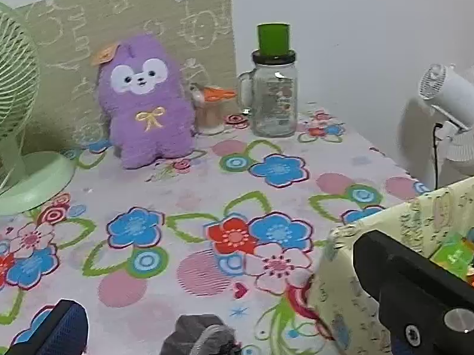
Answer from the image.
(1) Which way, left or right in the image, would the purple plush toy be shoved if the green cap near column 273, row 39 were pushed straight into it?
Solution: Left.
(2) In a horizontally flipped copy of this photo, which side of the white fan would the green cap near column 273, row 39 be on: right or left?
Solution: Right.
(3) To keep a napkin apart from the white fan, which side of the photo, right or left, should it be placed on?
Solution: Left.
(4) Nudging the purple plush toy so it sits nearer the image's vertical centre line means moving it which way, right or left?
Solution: Right.
